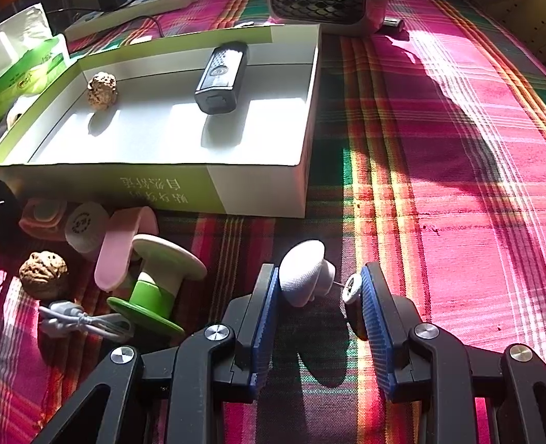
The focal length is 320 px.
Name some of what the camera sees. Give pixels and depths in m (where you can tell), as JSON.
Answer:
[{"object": "green-white spool", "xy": [159, 283], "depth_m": 0.114}, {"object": "white cable", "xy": [77, 320]}, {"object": "walnut", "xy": [102, 90], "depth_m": 0.214}]

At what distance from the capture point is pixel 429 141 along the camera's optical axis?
0.17 m

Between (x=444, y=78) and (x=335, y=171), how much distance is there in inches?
5.23

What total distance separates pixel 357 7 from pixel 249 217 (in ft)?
0.65

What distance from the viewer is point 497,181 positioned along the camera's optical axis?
5.55 inches

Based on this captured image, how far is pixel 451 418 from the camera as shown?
0.05m

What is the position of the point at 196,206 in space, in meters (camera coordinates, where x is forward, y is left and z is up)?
(0.148, 0.037, 0.007)

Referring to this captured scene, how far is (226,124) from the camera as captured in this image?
0.19 m

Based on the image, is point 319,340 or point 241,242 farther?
point 241,242

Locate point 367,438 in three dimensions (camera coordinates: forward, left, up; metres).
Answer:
(0.092, -0.030, -0.079)

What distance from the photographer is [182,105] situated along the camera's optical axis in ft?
0.70

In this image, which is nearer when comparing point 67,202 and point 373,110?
point 67,202

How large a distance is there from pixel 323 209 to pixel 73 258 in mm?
141

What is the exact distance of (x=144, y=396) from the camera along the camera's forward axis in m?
0.07

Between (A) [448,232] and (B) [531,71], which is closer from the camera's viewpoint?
(A) [448,232]

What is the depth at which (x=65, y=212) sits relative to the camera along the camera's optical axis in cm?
14.9

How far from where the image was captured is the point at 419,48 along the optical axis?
232 mm

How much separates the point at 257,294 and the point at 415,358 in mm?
52
